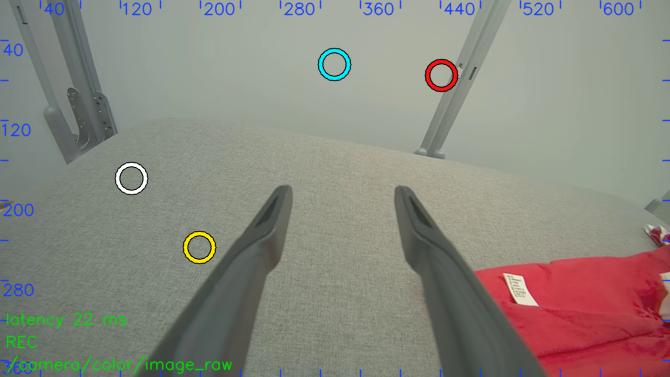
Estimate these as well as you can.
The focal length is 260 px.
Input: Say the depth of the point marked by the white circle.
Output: 28.3 cm
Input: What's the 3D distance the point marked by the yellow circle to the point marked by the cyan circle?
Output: 51.9 cm
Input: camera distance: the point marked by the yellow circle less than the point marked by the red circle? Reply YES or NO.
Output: YES
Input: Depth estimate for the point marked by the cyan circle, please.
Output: 60.3 cm
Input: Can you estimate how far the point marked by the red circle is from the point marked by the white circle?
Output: 63.4 cm
